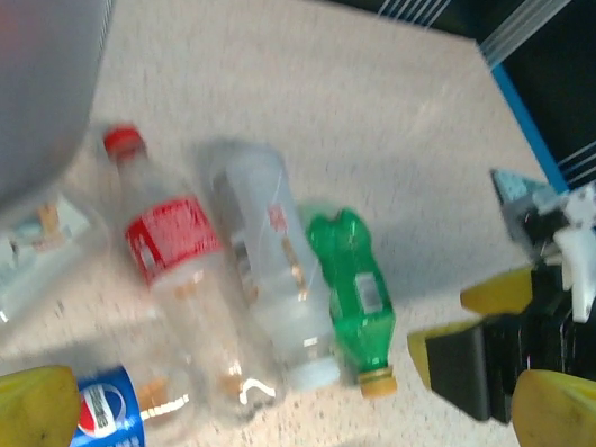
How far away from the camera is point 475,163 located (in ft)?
2.082

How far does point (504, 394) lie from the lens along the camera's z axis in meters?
0.248

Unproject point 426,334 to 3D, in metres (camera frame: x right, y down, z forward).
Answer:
(0.082, 0.072, 0.281)

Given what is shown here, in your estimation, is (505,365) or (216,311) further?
(216,311)

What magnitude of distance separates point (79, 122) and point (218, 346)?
0.632ft

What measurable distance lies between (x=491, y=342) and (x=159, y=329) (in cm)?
23.1

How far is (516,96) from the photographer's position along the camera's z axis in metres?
0.817

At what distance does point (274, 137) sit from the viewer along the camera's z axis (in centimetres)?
47.5

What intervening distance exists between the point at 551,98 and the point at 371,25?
0.354 m

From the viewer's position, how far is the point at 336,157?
0.507 meters

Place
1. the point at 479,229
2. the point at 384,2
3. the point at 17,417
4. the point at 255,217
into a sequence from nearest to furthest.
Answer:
the point at 17,417
the point at 255,217
the point at 479,229
the point at 384,2

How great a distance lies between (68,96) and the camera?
0.803ft

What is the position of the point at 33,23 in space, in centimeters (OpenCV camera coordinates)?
(-10.3, -7.7, 16.7)

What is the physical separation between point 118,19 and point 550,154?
71.3cm

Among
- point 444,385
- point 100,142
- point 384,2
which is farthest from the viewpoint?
point 384,2

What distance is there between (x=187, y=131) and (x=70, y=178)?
0.395ft

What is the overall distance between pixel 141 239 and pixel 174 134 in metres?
0.144

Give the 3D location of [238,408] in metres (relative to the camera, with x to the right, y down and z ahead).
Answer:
(-0.042, 0.130, 0.304)

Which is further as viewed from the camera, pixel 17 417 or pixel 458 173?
pixel 458 173

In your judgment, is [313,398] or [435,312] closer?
[313,398]

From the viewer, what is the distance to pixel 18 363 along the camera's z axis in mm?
278

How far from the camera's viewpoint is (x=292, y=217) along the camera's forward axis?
358mm

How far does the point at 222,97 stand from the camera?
1.529 feet
